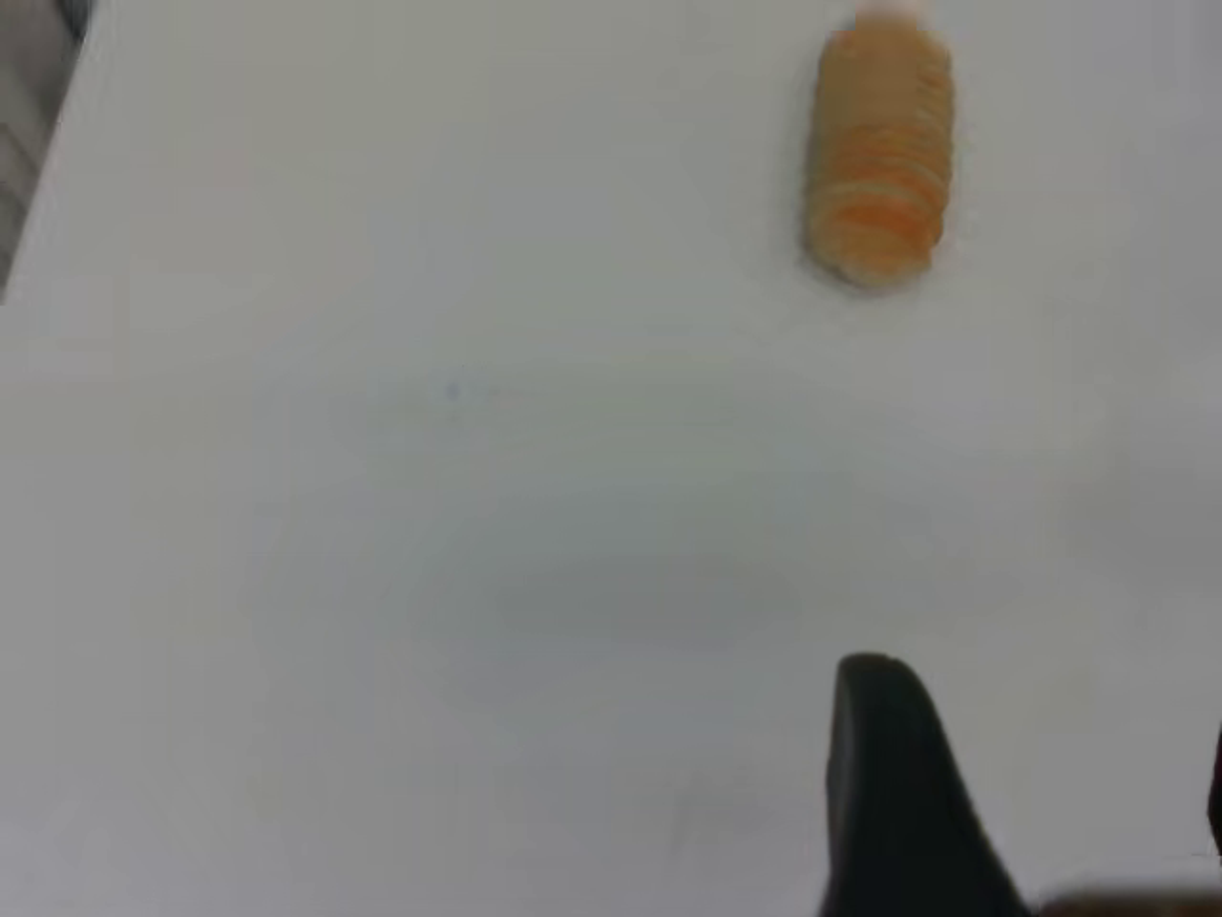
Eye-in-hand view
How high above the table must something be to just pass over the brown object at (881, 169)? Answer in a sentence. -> It reaches 4.2 centimeters.
